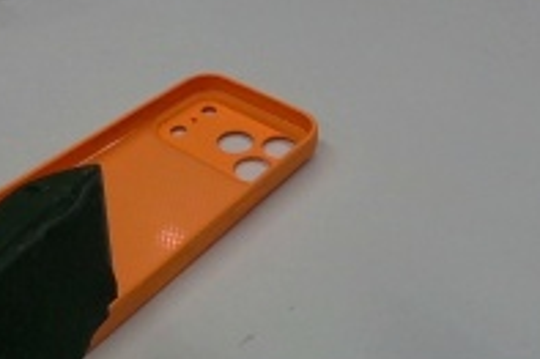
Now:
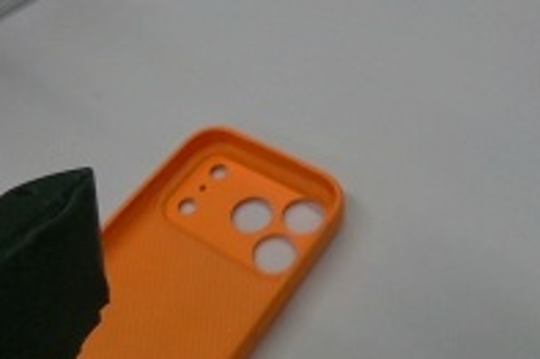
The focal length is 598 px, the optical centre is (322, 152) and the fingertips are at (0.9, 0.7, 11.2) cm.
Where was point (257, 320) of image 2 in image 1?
[233, 203]
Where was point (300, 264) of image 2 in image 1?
[271, 174]
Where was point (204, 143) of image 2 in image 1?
[198, 88]
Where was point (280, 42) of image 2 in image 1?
[271, 34]
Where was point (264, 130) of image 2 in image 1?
[251, 89]
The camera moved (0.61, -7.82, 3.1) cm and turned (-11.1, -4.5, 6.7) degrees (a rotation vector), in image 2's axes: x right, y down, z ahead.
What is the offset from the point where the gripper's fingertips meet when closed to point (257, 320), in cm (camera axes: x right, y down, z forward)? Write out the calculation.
Match in image 1: (233, 203)
Lens distortion: small
Corrected for the turn = (233, 203) rotated by (11.1, 4.5, -6.7) degrees = (280, 94)
Disparity in y = 94 − 320 = -226 px
Pixels from centre = 94 − 152 = -58 px
Depth = (focal length × move down − pixels from centre × move ahead) / disparity = (598 × (-7.82) − (-58) × 3.1) / (-226) = (-4676.36 − (-179.8)) / (-226) = -4496.56 / (-226) = 19.9 cm
Right of the camera = (x − centre x) × depth / focal length = (257 − 322) × 19.9 / 598 = -2.2 cm
Down from the camera = (y − centre y) × depth / focal length = (320 − 152) × 19.9 / 598 = 5.6 cm
Offset = (right, down, depth) − fingertips = (-2.2, 5.6, 19.9) − (0.9, 0.7, 11.2) = (-3.1, 4.9, 8.7) cm
Between the fingers? no
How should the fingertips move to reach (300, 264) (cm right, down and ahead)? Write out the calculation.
Match in image 1: (271, 174)
Lens distortion: small
Corrected for the turn = (271, 174) rotated by (11.1, 4.5, -6.7) degrees = (314, 61)
Disparity in y = 61 − 264 = -203 px
Pixels from centre = 61 − 152 = -91 px
Depth = (focal length × move down − pixels from centre × move ahead) / disparity = (598 × (-7.82) − (-91) × 3.1) / (-203) = (-4676.36 − (-282.1)) / (-203) = -4394.26 / (-203) = 21.6 cm
Right of the camera = (x − centre x) × depth / focal length = (300 − 322) × 21.6 / 598 = -0.8 cm
Down from the camera = (y − centre y) × depth / focal length = (264 − 152) × 21.6 / 598 = 4.0 cm
Offset = (right, down, depth) − fingertips = (-0.8, 4.0, 21.6) − (0.9, 0.7, 11.2) = (-1.7, 3.3, 10.4) cm
Between the fingers? no
